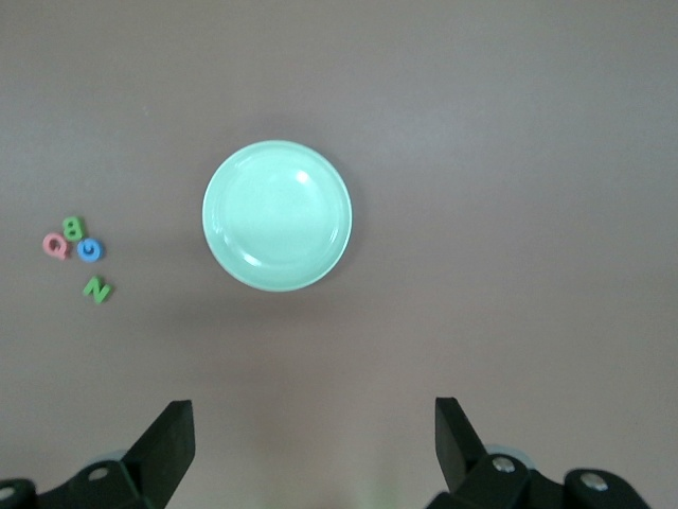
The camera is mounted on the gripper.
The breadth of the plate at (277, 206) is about 7.8in.
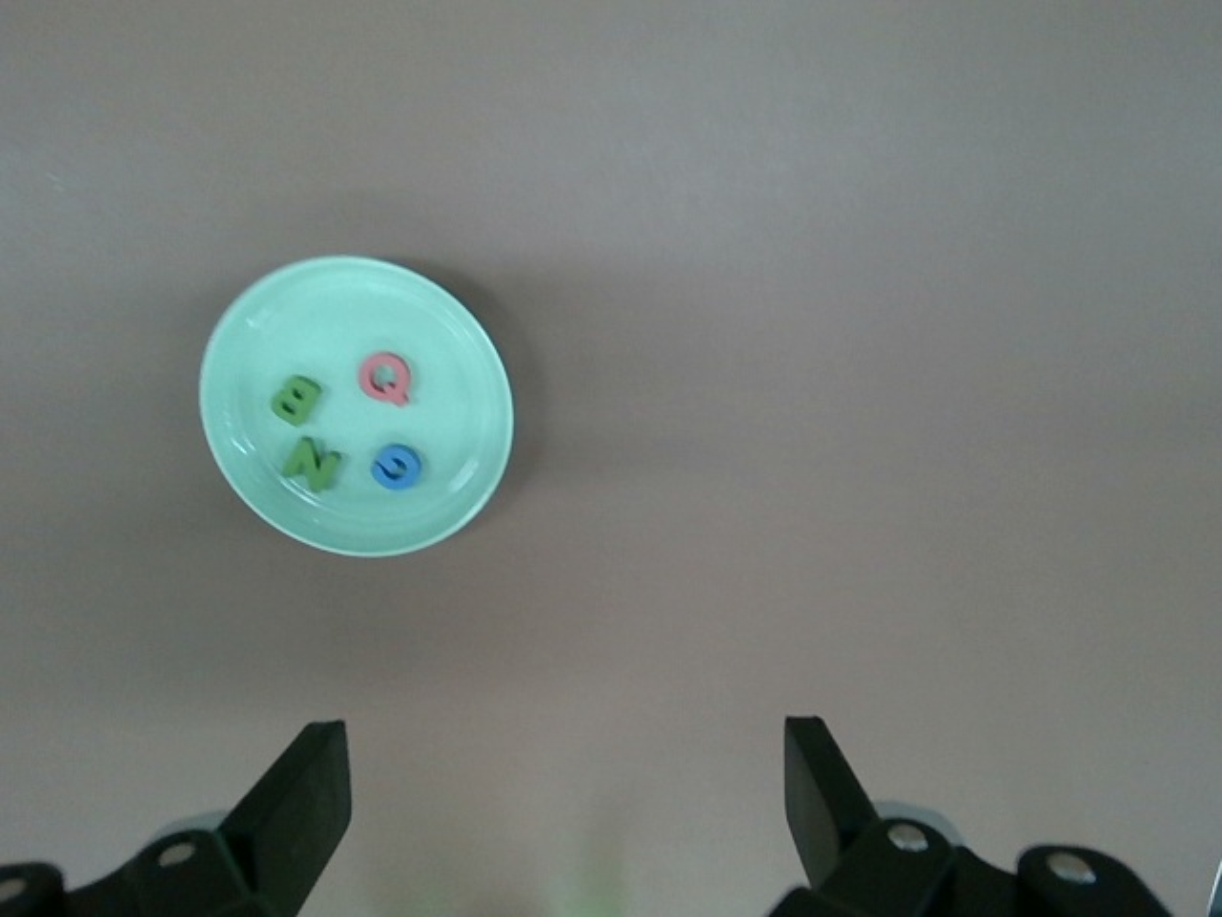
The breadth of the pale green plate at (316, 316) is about 7.7in.
